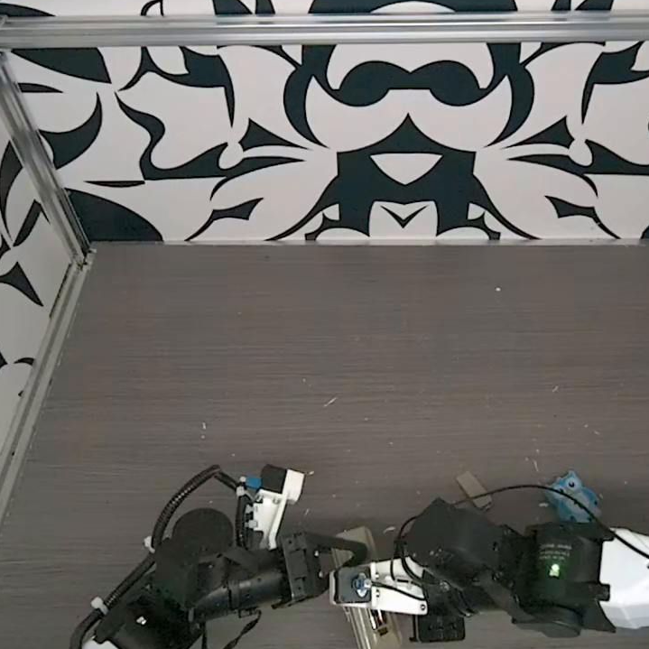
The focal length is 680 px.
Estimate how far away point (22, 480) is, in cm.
94.9
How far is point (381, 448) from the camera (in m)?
0.978
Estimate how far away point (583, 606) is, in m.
0.530
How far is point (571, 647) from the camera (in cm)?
81.2
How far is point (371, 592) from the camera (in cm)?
61.9
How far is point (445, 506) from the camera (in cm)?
57.9
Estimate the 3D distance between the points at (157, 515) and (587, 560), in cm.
37.2
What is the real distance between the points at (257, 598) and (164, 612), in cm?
9.0
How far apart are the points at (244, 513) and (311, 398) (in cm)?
32.3
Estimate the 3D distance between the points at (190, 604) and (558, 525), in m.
0.340
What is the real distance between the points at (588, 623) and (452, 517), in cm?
13.1
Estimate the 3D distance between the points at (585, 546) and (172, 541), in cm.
36.5
